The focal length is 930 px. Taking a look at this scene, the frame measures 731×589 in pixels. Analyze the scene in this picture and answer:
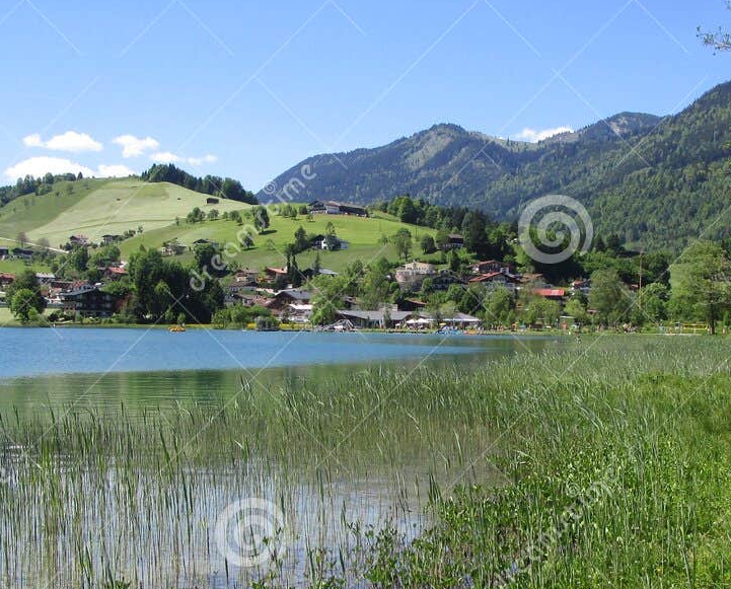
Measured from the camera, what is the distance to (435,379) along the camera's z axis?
3028 cm

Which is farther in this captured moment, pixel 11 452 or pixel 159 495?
pixel 11 452

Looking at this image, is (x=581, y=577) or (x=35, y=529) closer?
(x=581, y=577)

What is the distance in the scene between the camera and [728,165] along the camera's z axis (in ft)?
64.4

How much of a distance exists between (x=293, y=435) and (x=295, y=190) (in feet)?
19.3

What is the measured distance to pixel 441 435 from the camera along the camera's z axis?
20.8 meters

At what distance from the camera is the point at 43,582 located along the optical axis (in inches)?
410

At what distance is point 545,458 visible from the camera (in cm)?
1616

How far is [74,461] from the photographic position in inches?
638

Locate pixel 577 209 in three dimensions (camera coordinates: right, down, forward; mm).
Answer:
(6219, -2413, 27410)

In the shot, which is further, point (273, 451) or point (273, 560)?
point (273, 451)

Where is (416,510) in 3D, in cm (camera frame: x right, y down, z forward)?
(79, 336, 1408)

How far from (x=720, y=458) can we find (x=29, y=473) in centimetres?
1061

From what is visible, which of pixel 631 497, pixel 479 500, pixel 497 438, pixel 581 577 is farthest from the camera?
pixel 497 438

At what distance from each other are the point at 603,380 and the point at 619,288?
2245 inches

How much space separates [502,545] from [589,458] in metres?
4.09

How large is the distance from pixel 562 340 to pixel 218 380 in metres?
30.0

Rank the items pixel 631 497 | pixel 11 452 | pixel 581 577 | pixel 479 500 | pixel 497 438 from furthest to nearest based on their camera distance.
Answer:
1. pixel 497 438
2. pixel 11 452
3. pixel 479 500
4. pixel 631 497
5. pixel 581 577

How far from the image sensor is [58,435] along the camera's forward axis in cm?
1810

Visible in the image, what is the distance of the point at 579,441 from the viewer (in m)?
16.8

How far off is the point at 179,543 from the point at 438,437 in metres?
9.49

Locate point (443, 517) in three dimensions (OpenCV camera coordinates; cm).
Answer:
(107, 305, 1237)

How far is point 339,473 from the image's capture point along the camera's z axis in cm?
1685
